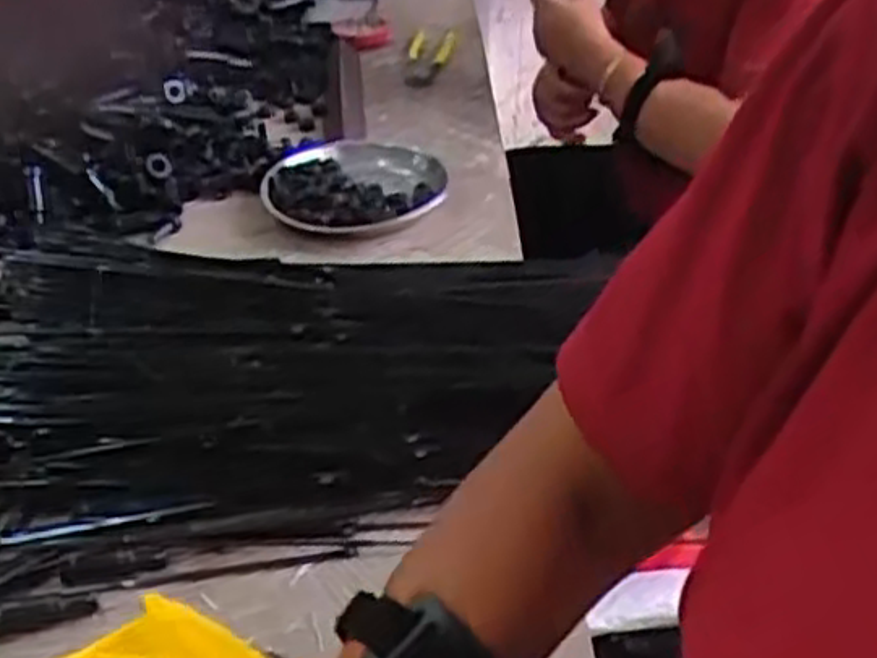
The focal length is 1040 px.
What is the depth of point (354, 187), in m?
1.10
